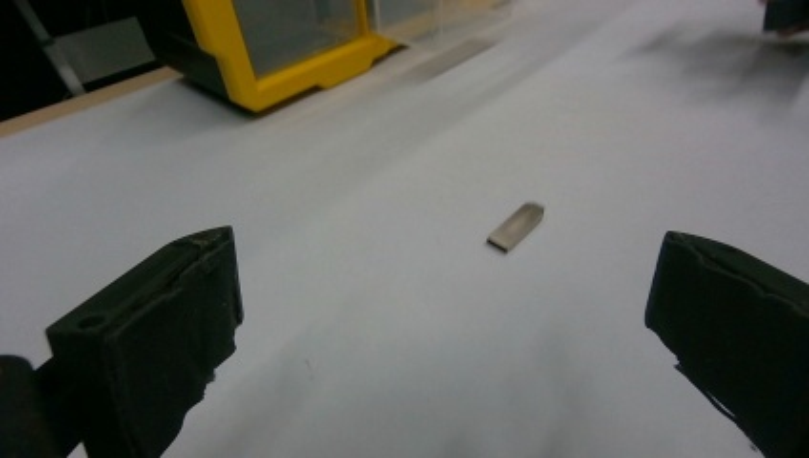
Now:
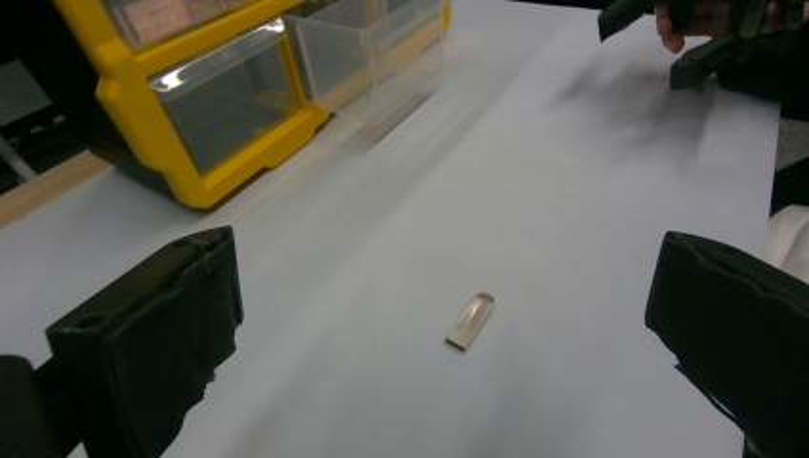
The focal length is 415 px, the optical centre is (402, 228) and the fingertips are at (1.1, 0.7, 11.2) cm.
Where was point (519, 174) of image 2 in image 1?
[583, 111]
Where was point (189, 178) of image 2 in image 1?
[244, 74]
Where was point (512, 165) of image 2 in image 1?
[576, 103]
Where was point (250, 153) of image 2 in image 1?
[307, 66]
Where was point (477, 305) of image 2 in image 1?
[525, 214]
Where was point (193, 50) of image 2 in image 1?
out of view
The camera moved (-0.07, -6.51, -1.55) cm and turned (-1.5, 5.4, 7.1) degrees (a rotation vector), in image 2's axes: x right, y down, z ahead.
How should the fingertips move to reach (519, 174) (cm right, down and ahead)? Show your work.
Match in image 1: (583, 111)
Lens distortion: small
Without the rotation = (583, 111) rotated by (1.5, -5.4, -7.1) degrees = (524, 85)
Disparity in y = 85 - 174 = -89 px
Pixels from centre = 85 - 228 = -143 px
Depth = (focal length * move down - pixels from centre * move ahead) / disparity = (415 * (-6.51) - (-143) * (-1.55)) / (-89) = (-2701.65 - 221.65) / (-89) = -2923.3 / (-89) = 32.8 cm
Right of the camera = (x - centre x) * depth / focal length = (519 - 402) * 32.8 / 415 = 9.2 cm
Down from the camera = (y - centre y) * depth / focal length = (174 - 228) * 32.8 / 415 = -4.3 cm
Offset = (right, down, depth) - fingertips = (9.2, -4.3, 32.8) - (1.1, 0.7, 11.2) = (8.1, -5.0, 21.6) cm
Would the fingertips close on that exact spot? no
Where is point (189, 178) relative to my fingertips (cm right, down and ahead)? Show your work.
Match in image 1: (244, 74)
Lens distortion: small
Without the rotation = (244, 74) rotated by (1.5, -5.4, -7.1) degrees = (176, 79)
Disparity in y = 79 - 178 = -99 px
Pixels from centre = 79 - 228 = -149 px
Depth = (focal length * move down - pixels from centre * move ahead) / disparity = (415 * (-6.51) - (-149) * (-1.55)) / (-99) = (-2701.65 - 230.95) / (-99) = -2932.6 / (-99) = 29.6 cm
Right of the camera = (x - centre x) * depth / focal length = (189 - 402) * 29.6 / 415 = -15.2 cm
Down from the camera = (y - centre y) * depth / focal length = (178 - 228) * 29.6 / 415 = -3.6 cm
Offset = (right, down, depth) - fingertips = (-15.2, -3.6, 29.6) - (1.1, 0.7, 11.2) = (-16.3, -4.3, 18.4) cm
Would the fingertips close on that exact spot? no
